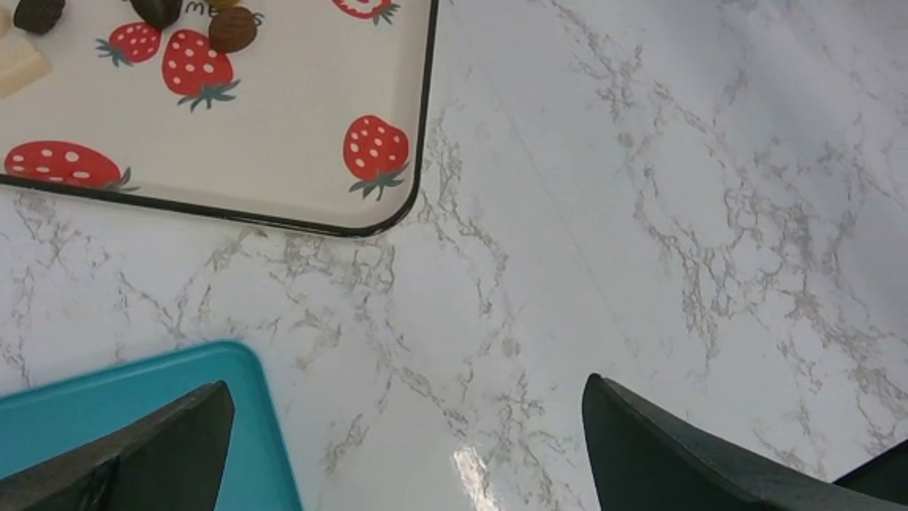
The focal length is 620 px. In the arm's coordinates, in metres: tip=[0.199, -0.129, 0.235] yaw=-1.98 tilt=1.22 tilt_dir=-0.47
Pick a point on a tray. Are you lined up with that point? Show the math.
Tray: at (280, 151)
Going straight down, the gripper lands at: (344, 475)
Offset right in the image ≈ -0.050 m
Offset up in the image ≈ 0.208 m
Image right, in the arm's axes = (cos(yaw), sin(yaw)) = (cos(-1.98), sin(-1.98)) = (-0.398, -0.917)
Image up, in the arm's axes = (-sin(yaw), cos(yaw)) = (0.917, -0.398)
Move = offset right × image right + offset up × image up = -0.050 × (-0.398, -0.917) + 0.208 × (0.917, -0.398) = (0.211, -0.037) m
New position = tip + move = (0.199, -0.129) + (0.211, -0.037) = (0.410, -0.166) m
Distance to move = √(0.211² + (-0.037)²) = 0.214 m
Lined up (within 0.02 m)? 0.214 ≥ 0.02, so no
